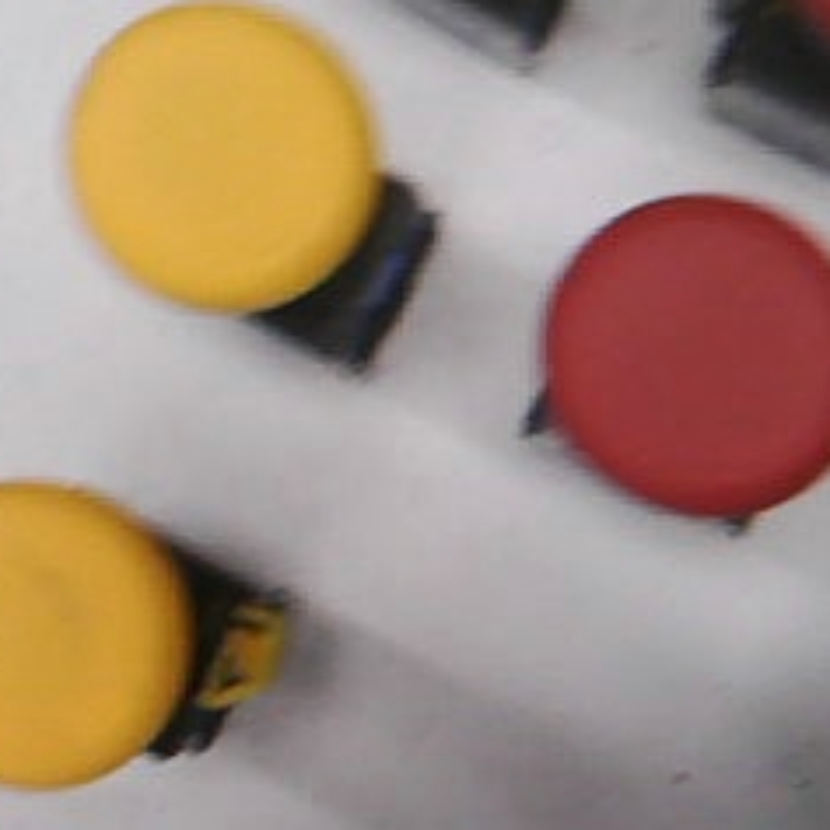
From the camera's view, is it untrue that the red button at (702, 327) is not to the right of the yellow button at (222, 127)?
Yes.

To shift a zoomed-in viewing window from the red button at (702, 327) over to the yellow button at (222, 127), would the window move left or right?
Left.

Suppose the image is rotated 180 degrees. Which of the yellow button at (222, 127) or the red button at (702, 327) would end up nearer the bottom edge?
The yellow button.

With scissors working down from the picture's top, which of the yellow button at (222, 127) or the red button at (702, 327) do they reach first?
The yellow button.

